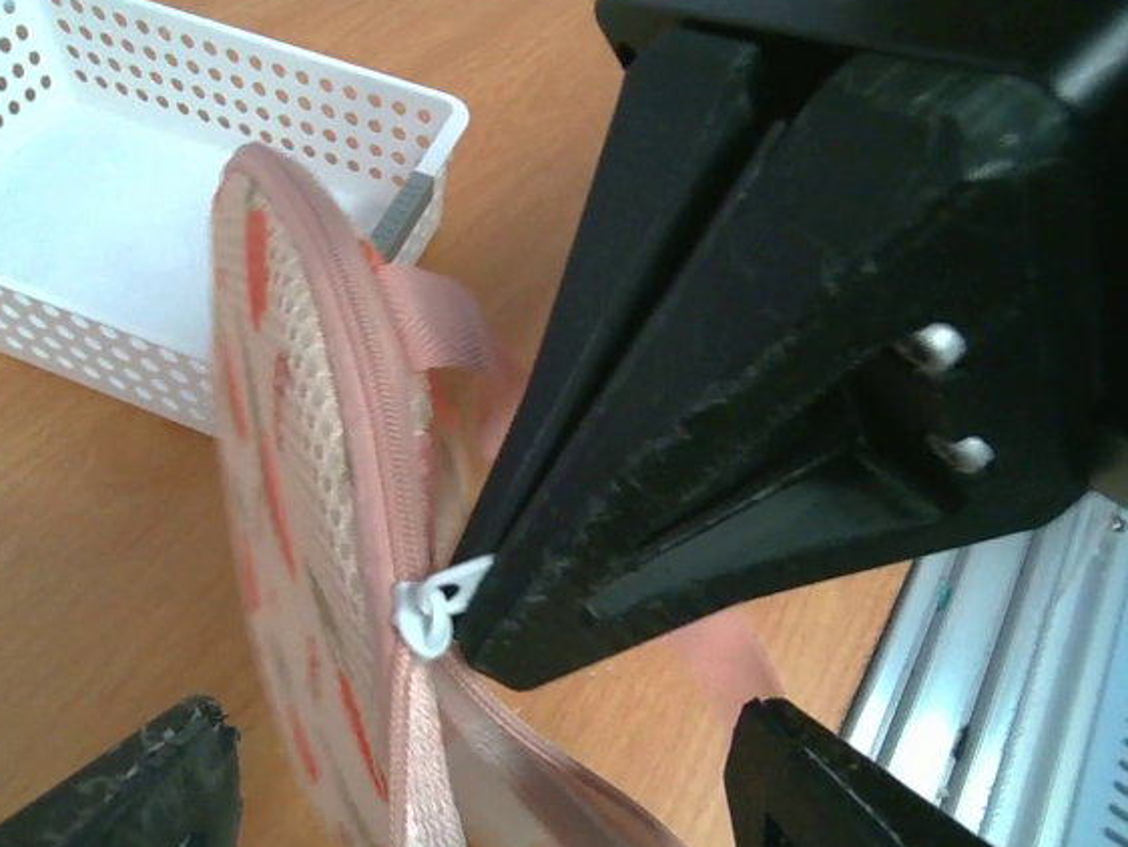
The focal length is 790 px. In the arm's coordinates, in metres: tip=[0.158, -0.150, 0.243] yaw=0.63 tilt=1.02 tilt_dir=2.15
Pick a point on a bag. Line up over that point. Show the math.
Bag: at (452, 807)
Spot straight below the gripper: (480, 751)
Offset right in the picture: about -0.003 m
Offset up in the picture: about -0.006 m
Picture right, in the arm's axes = (cos(yaw), sin(yaw)) = (cos(0.63), sin(0.63)) = (0.808, 0.589)
Picture up, in the arm's axes = (-sin(yaw), cos(yaw)) = (-0.589, 0.808)
Move = offset right * picture right + offset up * picture up = -0.003 * (0.808, 0.589) + (-0.006) * (-0.589, 0.808) = (0.001, -0.007) m
Goal = tip + move = (0.158, -0.150) + (0.001, -0.007) = (0.159, -0.157) m
Length of the move = sqrt(0.001^2 + (-0.007)^2) = 0.007 m
Lined up before the move (within 0.02 m)? 0.007 < 0.02, so yes
